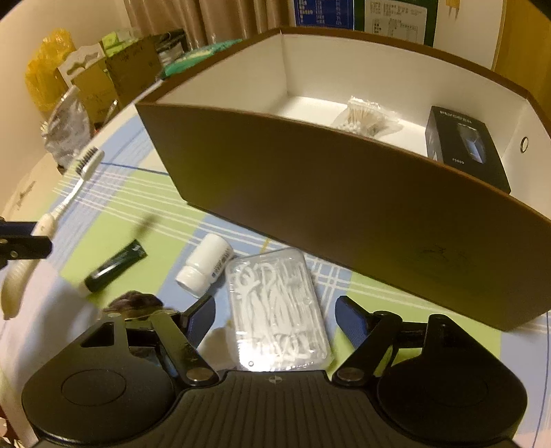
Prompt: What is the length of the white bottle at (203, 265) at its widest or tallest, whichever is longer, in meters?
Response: 0.049 m end to end.

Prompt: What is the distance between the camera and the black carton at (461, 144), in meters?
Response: 0.200 m.

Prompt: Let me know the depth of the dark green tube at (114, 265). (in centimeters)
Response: Estimated at 21.1 cm.

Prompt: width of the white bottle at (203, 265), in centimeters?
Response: Probably around 2.8 cm.

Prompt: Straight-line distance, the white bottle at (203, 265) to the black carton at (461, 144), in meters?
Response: Straight line: 0.272 m.

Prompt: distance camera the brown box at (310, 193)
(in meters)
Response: Somewhere near 0.146 m.

